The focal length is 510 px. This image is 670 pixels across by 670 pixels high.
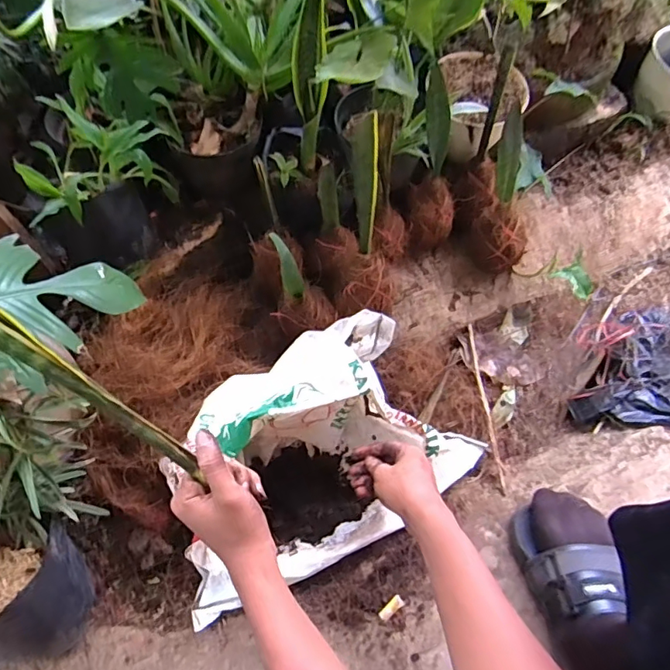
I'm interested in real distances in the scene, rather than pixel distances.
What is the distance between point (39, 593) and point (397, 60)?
0.73 meters

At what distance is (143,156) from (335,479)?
507mm

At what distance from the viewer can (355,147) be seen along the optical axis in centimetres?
57.8

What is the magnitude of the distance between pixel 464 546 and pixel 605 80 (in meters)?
0.80

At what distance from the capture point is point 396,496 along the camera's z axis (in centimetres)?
52.3

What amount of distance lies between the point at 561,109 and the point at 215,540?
83.9 cm

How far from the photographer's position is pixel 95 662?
559mm

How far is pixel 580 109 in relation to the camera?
2.893ft

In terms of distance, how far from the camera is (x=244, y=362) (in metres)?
0.69

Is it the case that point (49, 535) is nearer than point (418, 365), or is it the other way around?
point (49, 535)

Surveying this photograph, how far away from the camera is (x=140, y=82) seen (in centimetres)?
72.3

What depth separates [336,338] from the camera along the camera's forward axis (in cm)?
64.5

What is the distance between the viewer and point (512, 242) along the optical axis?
0.78 meters

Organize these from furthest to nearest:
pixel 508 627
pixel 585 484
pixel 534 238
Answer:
1. pixel 534 238
2. pixel 585 484
3. pixel 508 627

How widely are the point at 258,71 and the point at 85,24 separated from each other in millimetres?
208

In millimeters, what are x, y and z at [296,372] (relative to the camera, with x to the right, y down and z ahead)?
(-47, 46, 596)

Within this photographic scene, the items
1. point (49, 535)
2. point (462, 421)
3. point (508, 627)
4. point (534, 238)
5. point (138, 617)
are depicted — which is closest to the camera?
point (508, 627)

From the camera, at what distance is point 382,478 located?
21.52 inches

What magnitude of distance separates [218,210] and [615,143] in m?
0.69

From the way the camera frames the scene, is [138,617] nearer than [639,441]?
Yes

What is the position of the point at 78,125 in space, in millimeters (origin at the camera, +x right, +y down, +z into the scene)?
(-317, -256, 619)

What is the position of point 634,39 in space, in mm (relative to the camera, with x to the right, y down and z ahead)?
(492, -488, 907)

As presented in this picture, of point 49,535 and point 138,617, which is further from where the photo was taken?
point 138,617
